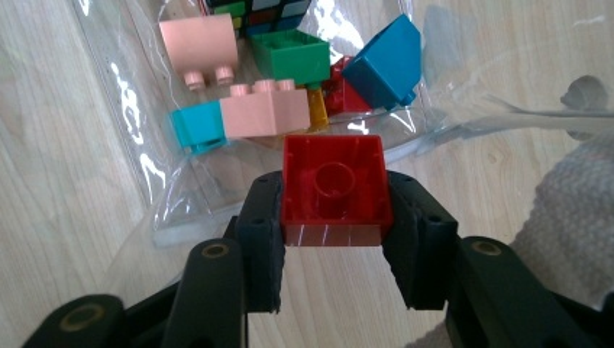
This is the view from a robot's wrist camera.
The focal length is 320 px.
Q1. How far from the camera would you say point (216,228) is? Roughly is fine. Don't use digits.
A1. Twenty centimetres.

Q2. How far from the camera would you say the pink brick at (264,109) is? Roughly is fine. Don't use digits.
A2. Fourteen centimetres.

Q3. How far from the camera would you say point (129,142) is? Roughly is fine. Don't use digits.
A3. Eighteen centimetres.

